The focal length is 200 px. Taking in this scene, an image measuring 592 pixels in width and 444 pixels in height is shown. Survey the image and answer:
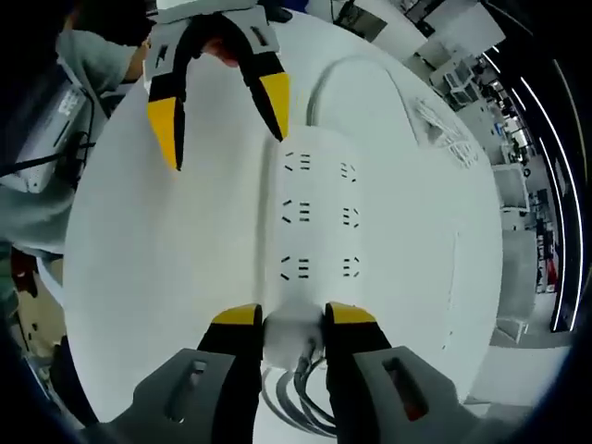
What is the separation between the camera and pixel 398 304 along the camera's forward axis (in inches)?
8.62

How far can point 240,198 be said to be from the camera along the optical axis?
0.179 meters

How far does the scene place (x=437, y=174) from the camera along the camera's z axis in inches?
11.92

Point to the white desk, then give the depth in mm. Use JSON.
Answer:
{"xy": [157, 259], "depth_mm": 144}

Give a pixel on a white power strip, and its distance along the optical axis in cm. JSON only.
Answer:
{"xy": [319, 217], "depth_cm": 17.5}

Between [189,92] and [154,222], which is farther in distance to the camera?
[189,92]

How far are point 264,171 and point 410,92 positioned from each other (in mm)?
439

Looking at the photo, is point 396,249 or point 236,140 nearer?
point 236,140

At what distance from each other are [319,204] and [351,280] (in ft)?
0.261

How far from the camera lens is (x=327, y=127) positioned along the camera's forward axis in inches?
8.90

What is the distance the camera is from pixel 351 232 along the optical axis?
7.31 inches

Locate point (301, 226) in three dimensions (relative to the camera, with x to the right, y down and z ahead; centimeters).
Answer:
(0.6, 0.4, 17.0)

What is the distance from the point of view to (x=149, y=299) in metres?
0.134

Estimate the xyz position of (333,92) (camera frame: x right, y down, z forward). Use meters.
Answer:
(0.058, -0.194, 0.244)

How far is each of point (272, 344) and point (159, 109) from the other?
166 mm

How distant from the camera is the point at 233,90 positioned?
0.194 meters

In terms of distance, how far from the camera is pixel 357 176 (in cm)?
20.9

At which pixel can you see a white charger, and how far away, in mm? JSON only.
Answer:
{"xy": [294, 335], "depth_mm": 95}

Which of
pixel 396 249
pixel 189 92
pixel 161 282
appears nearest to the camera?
pixel 161 282

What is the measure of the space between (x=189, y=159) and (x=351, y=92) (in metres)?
0.264
